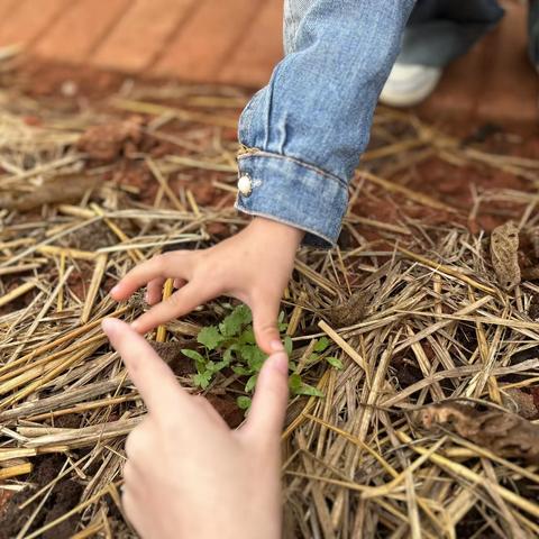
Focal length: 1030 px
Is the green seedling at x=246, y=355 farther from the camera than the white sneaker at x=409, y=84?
Nope
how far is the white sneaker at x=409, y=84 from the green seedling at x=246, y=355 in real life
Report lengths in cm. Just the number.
49.8
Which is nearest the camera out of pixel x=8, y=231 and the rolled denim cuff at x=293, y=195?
rolled denim cuff at x=293, y=195
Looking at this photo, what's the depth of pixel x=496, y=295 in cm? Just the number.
83.8
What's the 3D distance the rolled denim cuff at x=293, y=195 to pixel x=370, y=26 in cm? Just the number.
14.6
